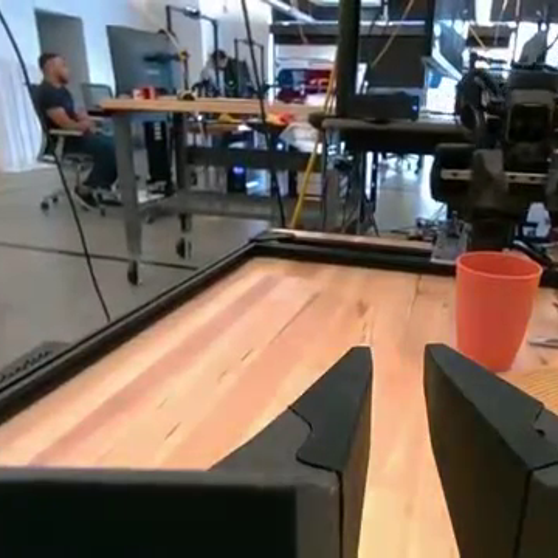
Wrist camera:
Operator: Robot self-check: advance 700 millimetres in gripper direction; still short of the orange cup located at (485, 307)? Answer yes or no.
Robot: No
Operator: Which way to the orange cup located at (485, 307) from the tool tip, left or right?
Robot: Right
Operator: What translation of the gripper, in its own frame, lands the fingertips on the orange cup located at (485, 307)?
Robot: 107 millimetres right, 119 millimetres down, 323 millimetres forward
